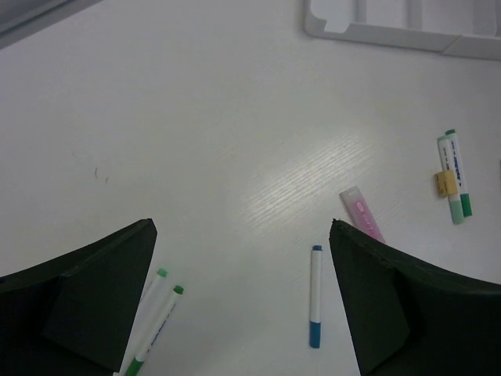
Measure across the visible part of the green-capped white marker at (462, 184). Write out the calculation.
Actual span ≈ 12.1 cm
Edge pixels: (450, 130), (469, 215)
Apparent span = √((469 - 450)² + (215 - 130)²) = 87 px
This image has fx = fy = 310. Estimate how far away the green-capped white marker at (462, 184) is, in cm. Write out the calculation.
Depth = focal length · actual span / apparent span = 310 · 12.1 / 87 = 43.1 cm
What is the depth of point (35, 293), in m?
0.069
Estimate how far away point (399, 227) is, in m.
0.405
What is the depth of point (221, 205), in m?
0.393
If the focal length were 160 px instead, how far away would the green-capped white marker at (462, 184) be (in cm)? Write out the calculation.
Depth = focal length · actual span / apparent span = 160 · 12.1 / 87 = 22.3 cm
